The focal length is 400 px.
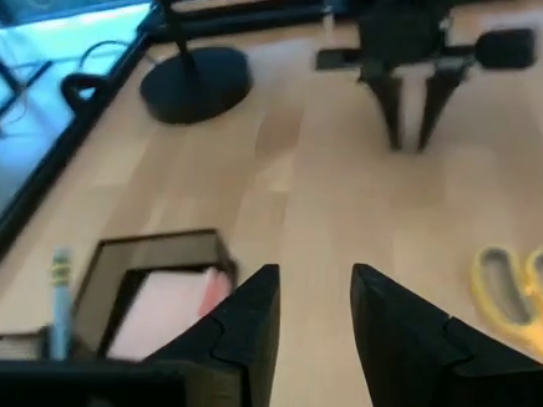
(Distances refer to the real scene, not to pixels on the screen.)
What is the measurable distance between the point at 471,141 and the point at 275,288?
36.3 centimetres

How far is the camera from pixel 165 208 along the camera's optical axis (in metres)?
0.415

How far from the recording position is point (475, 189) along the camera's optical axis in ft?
1.138

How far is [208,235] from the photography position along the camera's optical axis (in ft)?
1.024

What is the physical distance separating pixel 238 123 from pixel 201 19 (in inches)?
11.83

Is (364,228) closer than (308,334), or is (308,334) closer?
(308,334)

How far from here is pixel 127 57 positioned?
2.100 ft

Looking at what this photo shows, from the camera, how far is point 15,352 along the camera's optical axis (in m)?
0.226

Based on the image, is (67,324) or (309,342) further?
(309,342)

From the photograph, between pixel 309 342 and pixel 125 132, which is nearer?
pixel 309 342

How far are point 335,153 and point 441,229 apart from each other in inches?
5.38

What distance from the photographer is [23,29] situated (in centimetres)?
345.7

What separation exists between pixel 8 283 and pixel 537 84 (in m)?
0.577

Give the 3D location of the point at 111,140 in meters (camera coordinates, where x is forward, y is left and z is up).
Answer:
(0.522, 0.205, 0.081)

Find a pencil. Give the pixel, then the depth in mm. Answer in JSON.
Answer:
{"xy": [60, 293], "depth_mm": 208}

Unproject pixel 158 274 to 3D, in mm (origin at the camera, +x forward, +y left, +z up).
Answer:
(351, 98, -62)

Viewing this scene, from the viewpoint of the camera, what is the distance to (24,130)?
235.9 centimetres

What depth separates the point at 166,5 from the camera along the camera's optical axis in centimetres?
47.9
